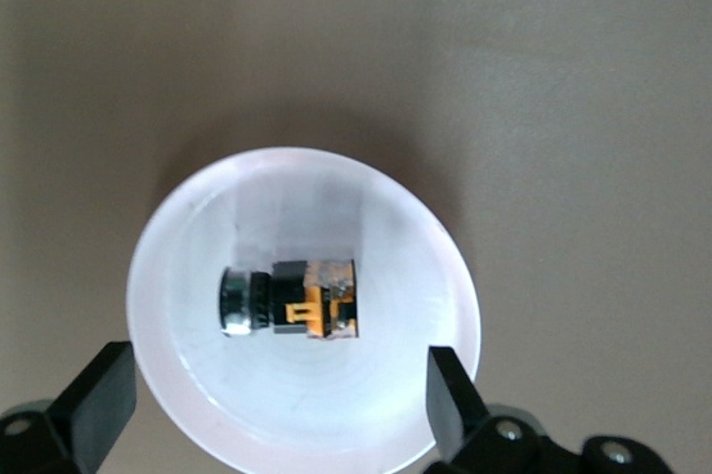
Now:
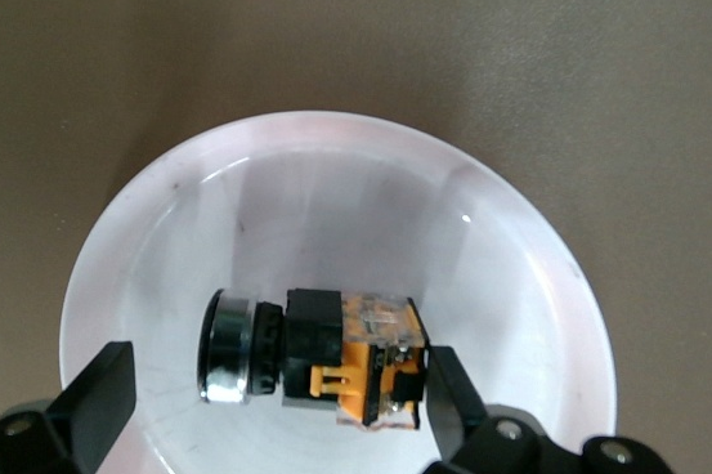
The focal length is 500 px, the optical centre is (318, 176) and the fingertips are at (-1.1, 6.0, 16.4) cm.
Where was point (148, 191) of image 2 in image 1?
[173, 210]
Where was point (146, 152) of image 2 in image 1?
[170, 181]
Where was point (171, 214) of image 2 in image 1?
[190, 223]
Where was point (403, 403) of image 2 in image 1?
[347, 322]
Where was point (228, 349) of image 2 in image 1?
[235, 302]
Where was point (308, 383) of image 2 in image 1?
[285, 314]
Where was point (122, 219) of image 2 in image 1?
[158, 231]
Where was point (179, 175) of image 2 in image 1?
[192, 198]
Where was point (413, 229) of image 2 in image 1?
[349, 215]
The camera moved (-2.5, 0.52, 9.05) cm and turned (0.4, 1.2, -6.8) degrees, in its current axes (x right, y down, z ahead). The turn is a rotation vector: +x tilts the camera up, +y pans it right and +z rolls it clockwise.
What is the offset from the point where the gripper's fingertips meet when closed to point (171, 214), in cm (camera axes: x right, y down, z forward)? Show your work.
In image 1: (190, 223)
Lens distortion: small
Without the rotation = (190, 223) rotated by (-0.4, -1.2, 6.8) degrees = (174, 211)
Parallax in x = 174 - 171 = 3 px, too small to triangulate
Depth ~ 18.2 cm
Right of the camera = (x - centre x) * depth / focal length = (171 - 318) * 18.2 / 500 = -5.4 cm
Down from the camera = (y - centre y) * depth / focal length = (214 - 176) * 18.2 / 500 = 1.4 cm
Offset = (right, down, depth) - fingertips = (-5.4, 1.4, 18.2) - (-1.1, 6.0, 16.4) = (-4.3, -4.6, 1.8) cm
Is that point where the fingertips would close? no
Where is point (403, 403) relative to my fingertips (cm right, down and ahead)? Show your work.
In image 1: (347, 322)
Lens distortion: small
Without the rotation = (347, 322) rotated by (-0.4, -1.2, 6.8) degrees = (319, 327)
Parallax in x = 319 - 403 = -84 px
Pixels from centre = 319 - 318 = 1 px
Depth = (focal length * move right - pixels from centre * move ahead) / parallax = (500 * (-2.5) - 1 * 9.05) / (-84) = (-1250 - 9.05) / (-84) = -1259.05 / (-84) = 15.0 cm
Right of the camera = (x - centre x) * depth / focal length = (403 - 318) * 15.0 / 500 = 2.5 cm
Down from the camera = (y - centre y) * depth / focal length = (403 - 176) * 15.0 / 500 = 6.8 cm
Offset = (right, down, depth) - fingertips = (2.5, 6.8, 15.0) - (-1.1, 6.0, 16.4) = (3.6, 0.8, -1.4) cm
Is that point where the fingertips would close? maybe
